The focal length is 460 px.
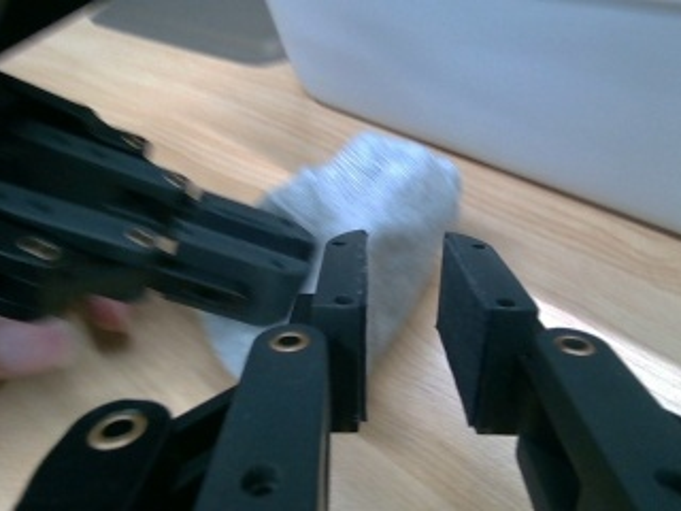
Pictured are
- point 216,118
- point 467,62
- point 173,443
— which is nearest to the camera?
point 173,443

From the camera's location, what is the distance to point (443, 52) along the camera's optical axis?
0.156 metres

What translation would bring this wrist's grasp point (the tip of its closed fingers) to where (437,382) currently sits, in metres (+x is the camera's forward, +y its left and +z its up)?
(0.026, -0.014, -0.032)

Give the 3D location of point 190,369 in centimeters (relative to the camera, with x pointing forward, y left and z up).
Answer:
(16.1, 5.1, -3.9)

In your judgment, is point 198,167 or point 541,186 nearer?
point 541,186

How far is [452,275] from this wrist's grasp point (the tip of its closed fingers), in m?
0.024

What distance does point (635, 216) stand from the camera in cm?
15.1

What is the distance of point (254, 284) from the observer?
4.63 inches

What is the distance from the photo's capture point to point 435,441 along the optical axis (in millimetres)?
127

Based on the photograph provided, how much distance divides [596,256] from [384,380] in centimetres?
8.2

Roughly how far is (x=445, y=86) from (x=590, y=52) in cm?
5.5

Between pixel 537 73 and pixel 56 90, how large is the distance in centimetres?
31.5

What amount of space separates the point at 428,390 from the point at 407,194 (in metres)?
0.060

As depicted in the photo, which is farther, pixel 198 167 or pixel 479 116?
pixel 198 167

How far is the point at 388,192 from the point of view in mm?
116

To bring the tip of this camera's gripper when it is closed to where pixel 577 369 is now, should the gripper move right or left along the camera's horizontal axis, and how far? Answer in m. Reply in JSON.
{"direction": "right", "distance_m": 0.018}

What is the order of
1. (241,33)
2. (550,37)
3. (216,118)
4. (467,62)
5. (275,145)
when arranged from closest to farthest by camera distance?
(550,37) < (467,62) < (275,145) < (216,118) < (241,33)

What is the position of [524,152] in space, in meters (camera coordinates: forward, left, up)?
(0.164, -0.067, 0.038)

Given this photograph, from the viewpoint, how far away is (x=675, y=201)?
0.446ft

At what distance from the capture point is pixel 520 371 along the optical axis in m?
0.072

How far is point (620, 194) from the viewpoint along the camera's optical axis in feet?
0.487

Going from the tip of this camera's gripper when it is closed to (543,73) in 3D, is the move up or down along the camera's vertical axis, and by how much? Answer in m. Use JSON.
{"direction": "up", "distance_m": 0.061}

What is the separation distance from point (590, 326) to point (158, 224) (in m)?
0.135

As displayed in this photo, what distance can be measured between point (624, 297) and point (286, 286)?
0.105m

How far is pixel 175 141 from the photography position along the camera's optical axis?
0.822 feet

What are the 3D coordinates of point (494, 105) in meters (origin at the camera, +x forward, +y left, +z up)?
(0.158, -0.054, 0.052)

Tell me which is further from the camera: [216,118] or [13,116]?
[216,118]
